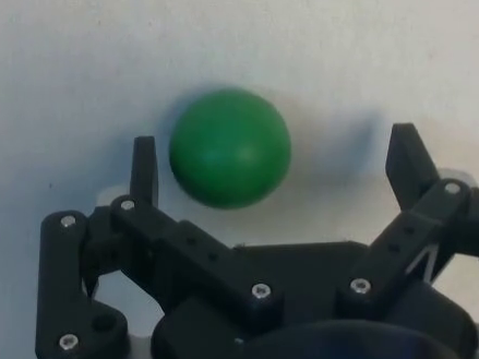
(1) Hey, how wide's the green ball at x=229, y=146? (in inches)
Solution: 1.7
(2) Along the viewing direction, how far away is the green ball at x=229, y=146? (in inches)
Solution: 8.8
